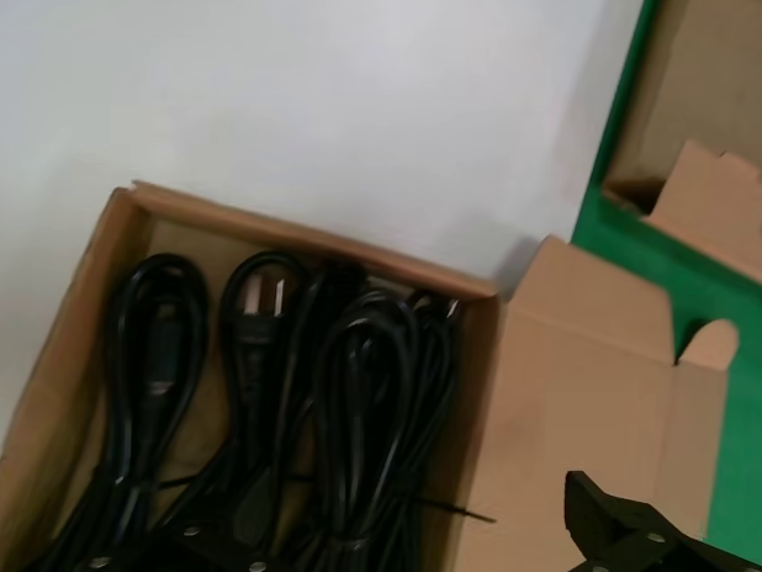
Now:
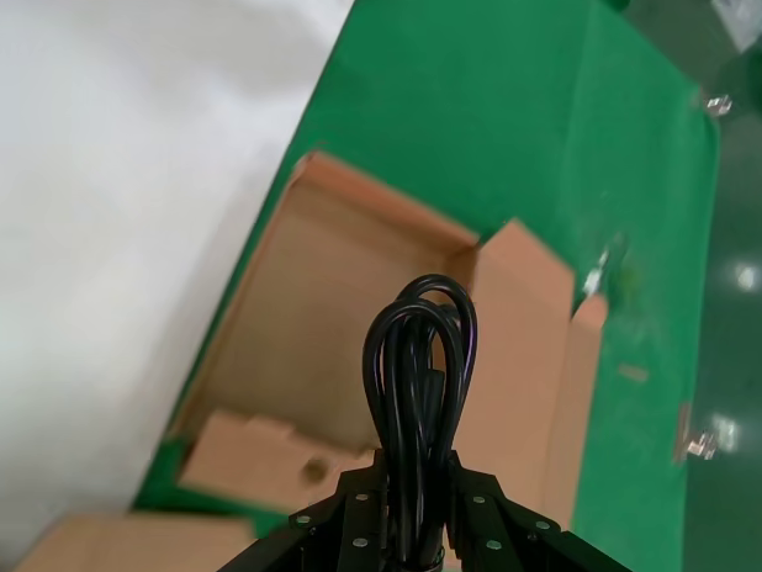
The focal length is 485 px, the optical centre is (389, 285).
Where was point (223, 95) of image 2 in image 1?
out of view
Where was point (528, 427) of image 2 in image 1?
out of view
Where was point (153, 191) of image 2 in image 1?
out of view
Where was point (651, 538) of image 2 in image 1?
out of view
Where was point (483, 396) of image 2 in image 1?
out of view
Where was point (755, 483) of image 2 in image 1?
out of view
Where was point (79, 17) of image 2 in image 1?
out of view
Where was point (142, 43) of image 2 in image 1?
out of view
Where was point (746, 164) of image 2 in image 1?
out of view
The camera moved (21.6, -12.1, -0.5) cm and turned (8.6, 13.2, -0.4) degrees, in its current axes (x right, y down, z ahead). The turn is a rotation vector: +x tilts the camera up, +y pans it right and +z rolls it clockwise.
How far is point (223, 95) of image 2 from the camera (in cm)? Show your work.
In image 1: out of view, so can't triangulate
Estimated depth ≈ 41.6 cm
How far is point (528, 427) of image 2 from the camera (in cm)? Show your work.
In image 1: out of view, so can't triangulate
Estimated depth ≈ 49.4 cm
